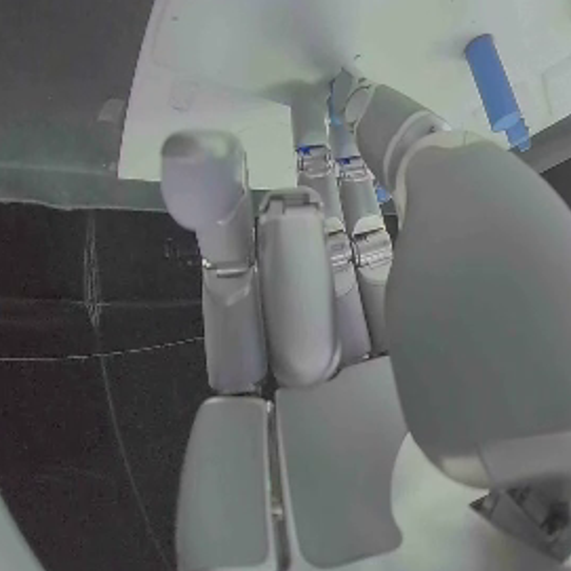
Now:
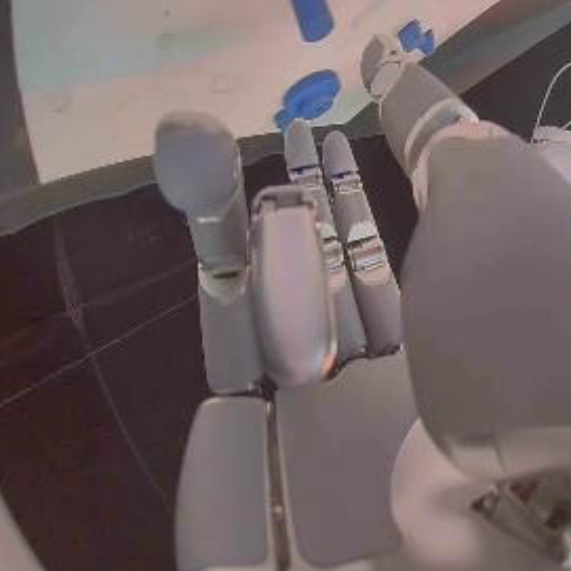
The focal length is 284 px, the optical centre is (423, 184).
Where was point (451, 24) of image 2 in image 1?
[545, 121]
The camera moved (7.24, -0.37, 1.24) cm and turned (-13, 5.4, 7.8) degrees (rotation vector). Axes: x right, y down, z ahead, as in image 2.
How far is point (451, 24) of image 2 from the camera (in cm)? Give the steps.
Same point in image 1: (545, 121)
Lens distortion: too large to triangulate
Depth ≈ 32.0 cm
